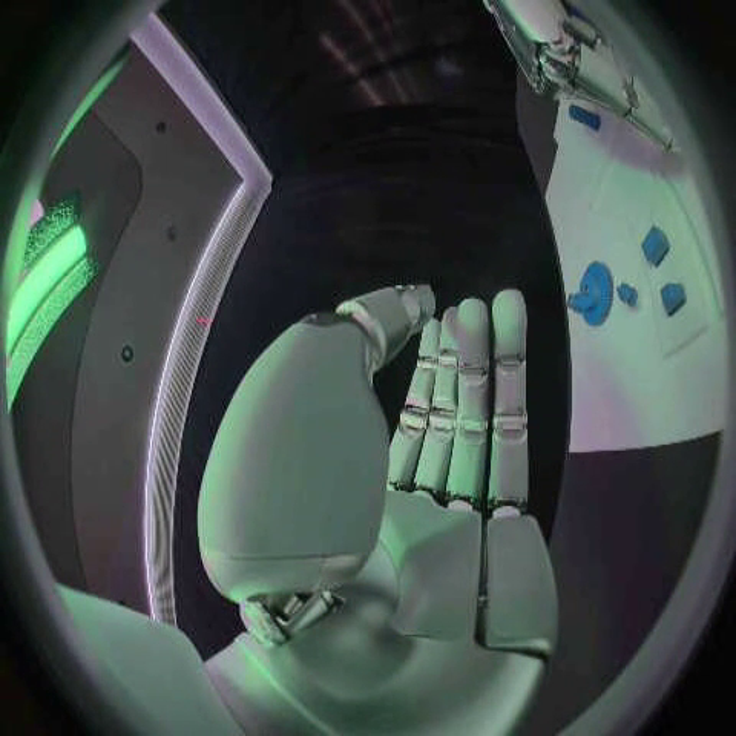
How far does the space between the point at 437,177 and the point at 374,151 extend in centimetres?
45.1

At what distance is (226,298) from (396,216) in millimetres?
1176

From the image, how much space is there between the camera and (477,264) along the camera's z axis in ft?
2.116

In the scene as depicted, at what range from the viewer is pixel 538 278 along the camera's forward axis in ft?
1.748

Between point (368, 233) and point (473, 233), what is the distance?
43.4cm

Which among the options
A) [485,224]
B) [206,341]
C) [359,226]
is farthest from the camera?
[206,341]

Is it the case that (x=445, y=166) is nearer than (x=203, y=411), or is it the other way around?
(x=445, y=166)

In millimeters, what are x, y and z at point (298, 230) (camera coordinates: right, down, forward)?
(-395, -608, 1035)

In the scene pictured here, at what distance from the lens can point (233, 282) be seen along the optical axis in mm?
1202

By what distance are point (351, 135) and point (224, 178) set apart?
104.0 cm

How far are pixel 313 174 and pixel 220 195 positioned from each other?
0.791 m

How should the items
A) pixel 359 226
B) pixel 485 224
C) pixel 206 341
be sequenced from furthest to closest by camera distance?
pixel 206 341 > pixel 359 226 > pixel 485 224

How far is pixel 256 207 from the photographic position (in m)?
1.338

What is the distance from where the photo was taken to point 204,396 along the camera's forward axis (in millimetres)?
1089

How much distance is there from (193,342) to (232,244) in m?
0.642

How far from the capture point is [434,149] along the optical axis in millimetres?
817

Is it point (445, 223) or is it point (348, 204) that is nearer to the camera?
point (445, 223)

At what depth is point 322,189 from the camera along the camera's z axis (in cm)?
104.3

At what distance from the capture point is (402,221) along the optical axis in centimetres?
79.3

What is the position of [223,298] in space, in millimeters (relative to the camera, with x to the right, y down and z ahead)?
(-1022, -383, 1221)

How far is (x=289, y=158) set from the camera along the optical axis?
128.0 centimetres

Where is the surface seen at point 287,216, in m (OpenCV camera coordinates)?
(-0.506, -0.745, 1.114)

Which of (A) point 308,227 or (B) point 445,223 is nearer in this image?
(B) point 445,223
